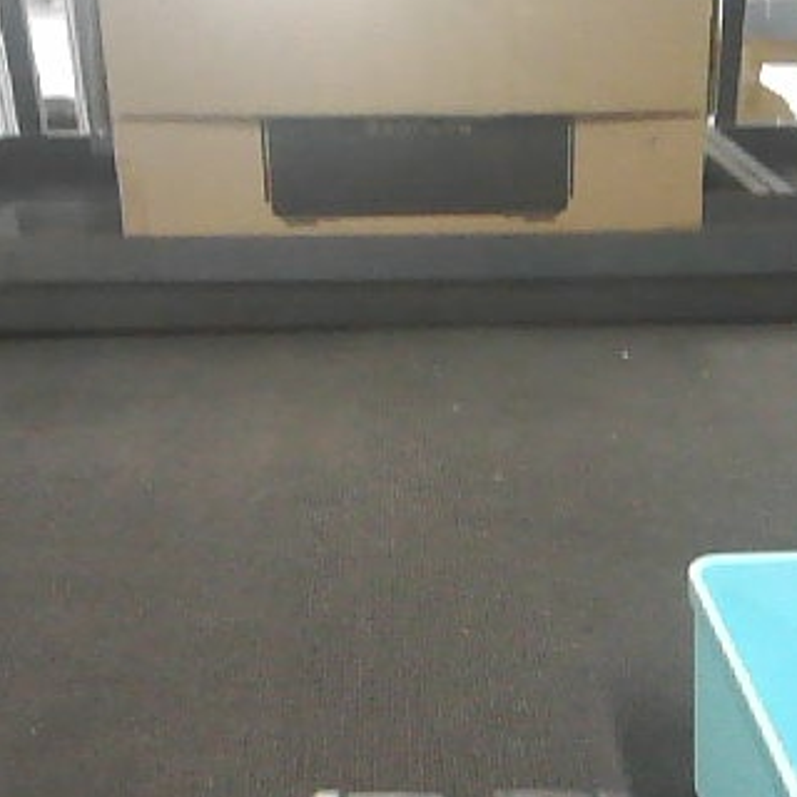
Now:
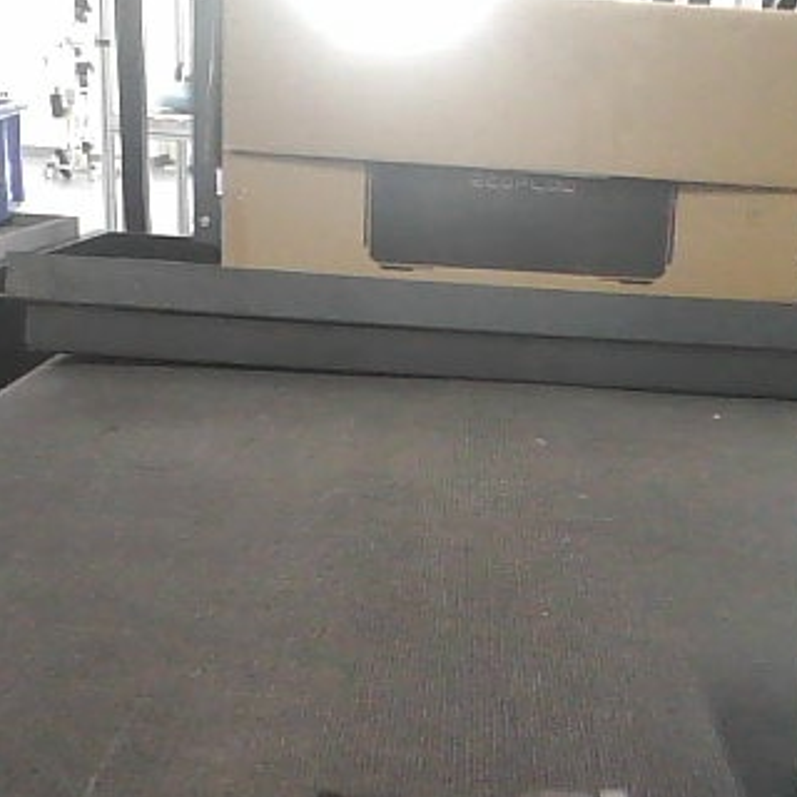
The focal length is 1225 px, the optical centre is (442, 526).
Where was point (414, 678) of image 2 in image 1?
[348, 723]
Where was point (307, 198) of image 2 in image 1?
[204, 160]
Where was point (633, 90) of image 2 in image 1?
[524, 25]
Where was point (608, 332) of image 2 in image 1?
[517, 272]
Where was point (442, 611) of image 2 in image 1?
[369, 638]
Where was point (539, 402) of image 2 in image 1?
[453, 352]
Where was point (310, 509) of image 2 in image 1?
[238, 520]
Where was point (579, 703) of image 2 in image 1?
[498, 736]
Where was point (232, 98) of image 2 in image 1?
[116, 64]
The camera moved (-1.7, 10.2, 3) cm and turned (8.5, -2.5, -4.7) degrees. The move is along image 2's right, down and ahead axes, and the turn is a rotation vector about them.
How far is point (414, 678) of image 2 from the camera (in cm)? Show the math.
Match in image 1: (348, 723)
Lens distortion: small
Corrected for the turn = (348, 723) rotated by (-8.5, 2.5, 4.7) degrees = (375, 908)
Disparity in y = 908 - 678 = 230 px
Pixels from centre = 908 - 526 = 382 px
Depth = (focal length · move down - pixels from centre · move ahead) / disparity = (1225 · 10.2 - 382 · 3) / 230 = (12495 - 1146) / 230 = 11349 / 230 = 49.3 cm
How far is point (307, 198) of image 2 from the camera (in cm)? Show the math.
Match in image 1: (204, 160)
Lens distortion: small
Corrected for the turn = (204, 160) rotated by (-8.5, 2.5, 4.7) degrees = (288, 337)
Disparity in y = 337 - 198 = 139 px
Pixels from centre = 337 - 526 = -189 px
Depth = (focal length · move down - pixels from centre · move ahead) / disparity = (1225 · 10.2 - (-189) · 3) / 139 = (12495 - (-567)) / 139 = 13062 / 139 = 94.0 cm
